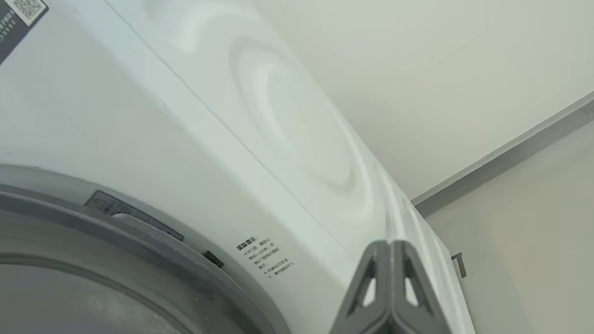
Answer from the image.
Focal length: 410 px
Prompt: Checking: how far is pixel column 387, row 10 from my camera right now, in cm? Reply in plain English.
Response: The camera is separated from pixel column 387, row 10 by 80.4 cm.

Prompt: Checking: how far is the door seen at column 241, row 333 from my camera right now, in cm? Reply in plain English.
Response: The camera is separated from the door seen at column 241, row 333 by 35.5 cm.

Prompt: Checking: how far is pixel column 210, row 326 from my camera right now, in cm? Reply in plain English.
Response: The camera is separated from pixel column 210, row 326 by 36.8 cm.

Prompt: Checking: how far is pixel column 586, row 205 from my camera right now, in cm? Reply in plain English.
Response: The camera is separated from pixel column 586, row 205 by 68.3 cm.

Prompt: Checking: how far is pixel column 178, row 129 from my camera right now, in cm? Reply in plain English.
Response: The camera is separated from pixel column 178, row 129 by 34.2 cm.

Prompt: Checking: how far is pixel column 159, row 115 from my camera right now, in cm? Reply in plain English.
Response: The camera is separated from pixel column 159, row 115 by 34.1 cm.

